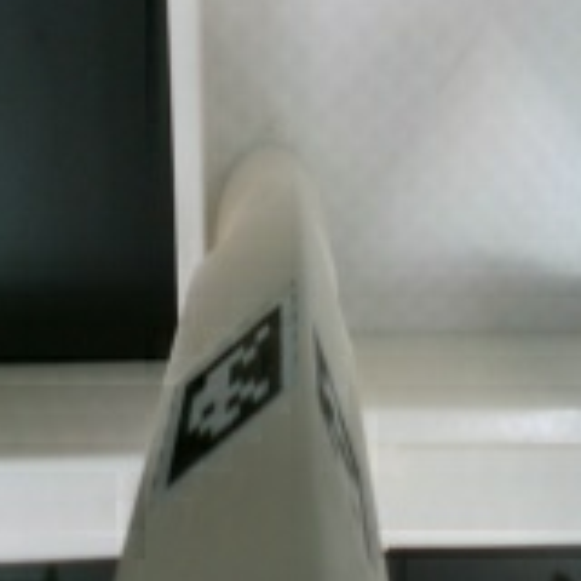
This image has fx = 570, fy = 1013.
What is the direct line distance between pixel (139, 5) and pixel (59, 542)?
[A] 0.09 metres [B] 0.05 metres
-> A
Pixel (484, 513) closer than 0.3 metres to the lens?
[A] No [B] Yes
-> B
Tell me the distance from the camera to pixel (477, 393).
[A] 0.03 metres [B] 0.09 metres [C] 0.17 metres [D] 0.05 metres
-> C
